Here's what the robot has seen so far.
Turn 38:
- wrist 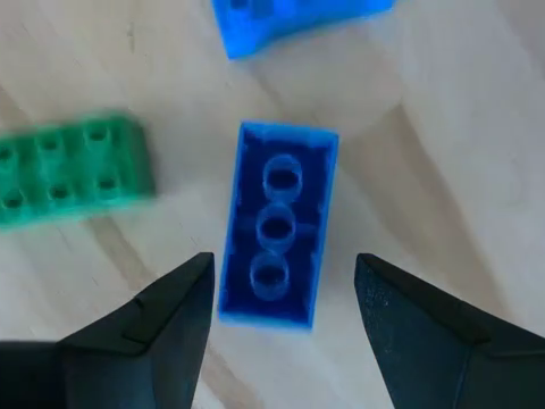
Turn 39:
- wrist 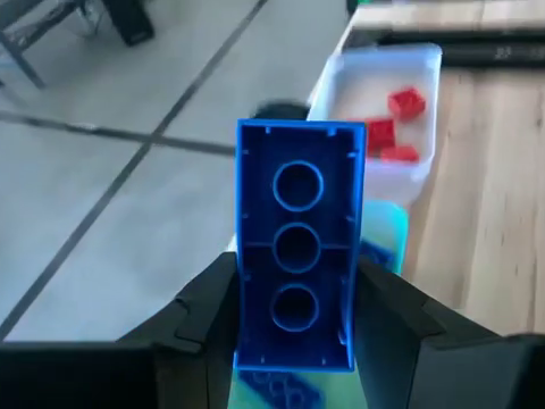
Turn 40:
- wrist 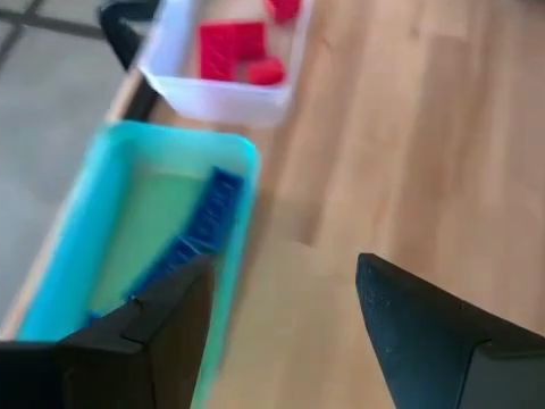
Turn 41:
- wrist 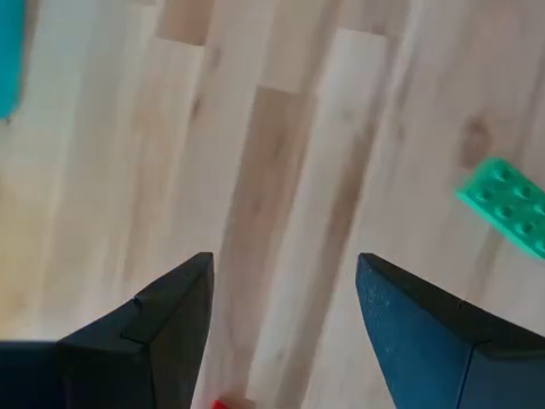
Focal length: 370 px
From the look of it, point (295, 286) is 266 mm from the camera.
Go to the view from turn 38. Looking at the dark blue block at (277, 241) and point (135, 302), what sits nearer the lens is point (135, 302).
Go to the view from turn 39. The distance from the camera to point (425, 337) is 63 mm.
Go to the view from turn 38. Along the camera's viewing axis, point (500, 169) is 140 mm out.
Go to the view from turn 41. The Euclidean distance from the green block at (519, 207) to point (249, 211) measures 172 mm.
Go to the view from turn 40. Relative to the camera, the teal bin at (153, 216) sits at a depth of 317 mm.
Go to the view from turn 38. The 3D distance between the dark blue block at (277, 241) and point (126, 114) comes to 77 mm.
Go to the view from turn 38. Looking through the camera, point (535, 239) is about 141 mm away.
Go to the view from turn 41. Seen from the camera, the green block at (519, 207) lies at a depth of 230 mm.
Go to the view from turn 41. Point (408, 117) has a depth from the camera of 252 mm.
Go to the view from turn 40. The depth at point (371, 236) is 301 mm.
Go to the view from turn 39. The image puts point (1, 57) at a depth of 2987 mm.
